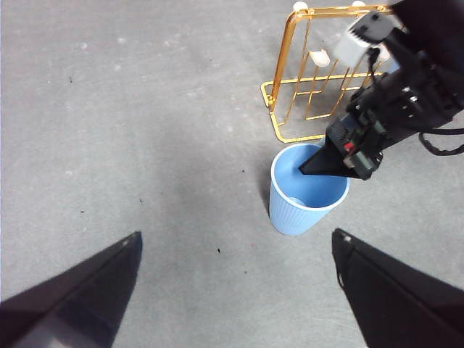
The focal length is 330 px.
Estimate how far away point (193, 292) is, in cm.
38.7
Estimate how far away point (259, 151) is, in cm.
49.6
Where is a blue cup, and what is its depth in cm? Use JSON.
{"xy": [307, 197], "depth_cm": 42.9}
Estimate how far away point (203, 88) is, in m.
0.558
